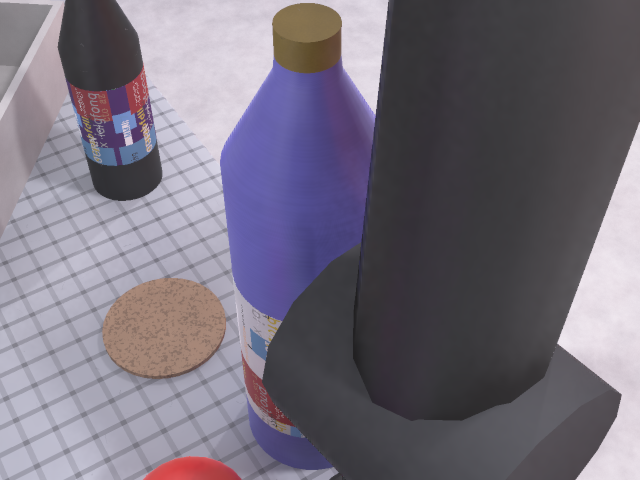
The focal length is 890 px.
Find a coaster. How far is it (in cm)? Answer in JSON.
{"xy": [164, 328], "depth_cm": 65.7}
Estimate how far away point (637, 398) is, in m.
1.444
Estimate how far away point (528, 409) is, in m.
0.325
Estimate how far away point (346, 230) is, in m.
0.422
